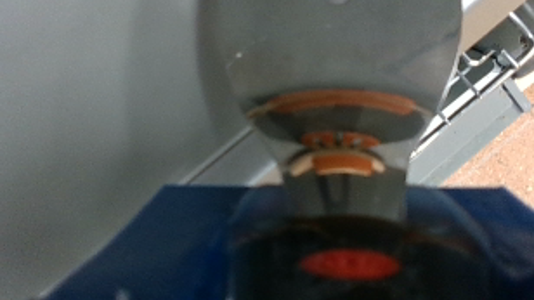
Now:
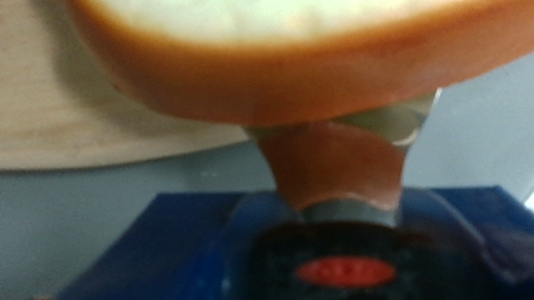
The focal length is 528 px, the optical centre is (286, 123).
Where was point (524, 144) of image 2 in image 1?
out of view
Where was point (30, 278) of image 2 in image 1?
out of view
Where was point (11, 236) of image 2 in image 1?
out of view
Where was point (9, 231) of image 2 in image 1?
out of view
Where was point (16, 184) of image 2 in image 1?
out of view
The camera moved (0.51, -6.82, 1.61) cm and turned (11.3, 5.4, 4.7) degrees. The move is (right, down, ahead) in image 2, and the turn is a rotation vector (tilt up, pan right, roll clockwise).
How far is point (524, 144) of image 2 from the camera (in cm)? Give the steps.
In image 1: out of view, so can't triangulate
Estimated depth ≈ 12.9 cm
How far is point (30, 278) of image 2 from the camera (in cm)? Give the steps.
In image 1: out of view, so can't triangulate
Estimated depth ≈ 10.9 cm
